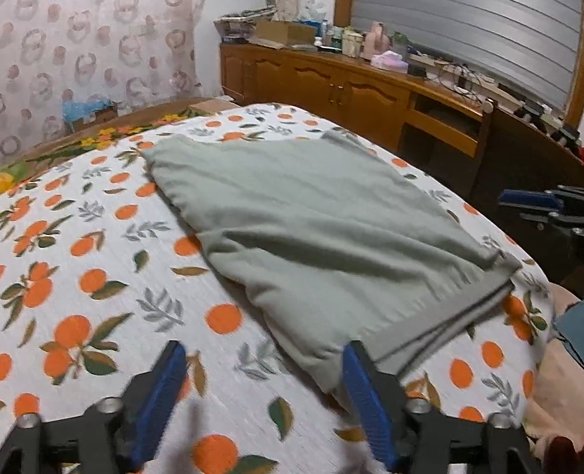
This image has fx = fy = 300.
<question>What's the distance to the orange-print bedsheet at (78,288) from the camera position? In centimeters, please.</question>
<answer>Somewhere near 16.1 centimeters.</answer>
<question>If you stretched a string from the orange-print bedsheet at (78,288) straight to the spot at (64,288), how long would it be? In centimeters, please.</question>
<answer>That's roughly 1.2 centimeters.</answer>
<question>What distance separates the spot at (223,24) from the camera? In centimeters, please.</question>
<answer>That's 173.3 centimeters.</answer>
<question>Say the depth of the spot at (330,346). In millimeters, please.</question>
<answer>138 millimeters or so.</answer>
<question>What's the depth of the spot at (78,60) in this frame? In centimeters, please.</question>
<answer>Somewhere near 125.2 centimeters.</answer>
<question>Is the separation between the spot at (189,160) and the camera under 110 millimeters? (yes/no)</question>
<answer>no</answer>
